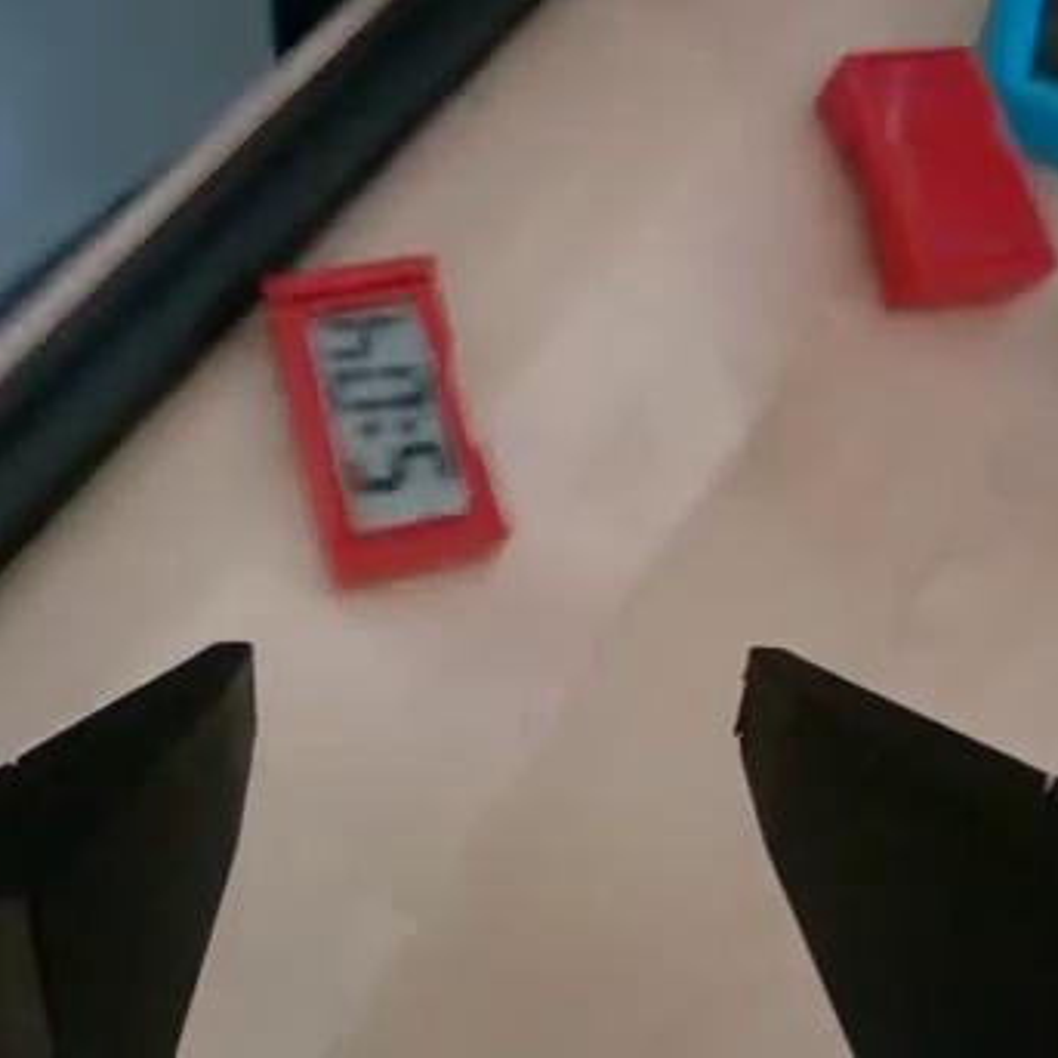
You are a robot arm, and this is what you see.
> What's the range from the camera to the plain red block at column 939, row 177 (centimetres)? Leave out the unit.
22.2
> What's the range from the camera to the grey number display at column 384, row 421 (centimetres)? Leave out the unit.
19.3
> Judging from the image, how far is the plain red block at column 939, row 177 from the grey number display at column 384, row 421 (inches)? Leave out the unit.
5.5
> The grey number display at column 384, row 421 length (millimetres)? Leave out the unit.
44
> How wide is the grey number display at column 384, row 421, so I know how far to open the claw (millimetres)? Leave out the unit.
20
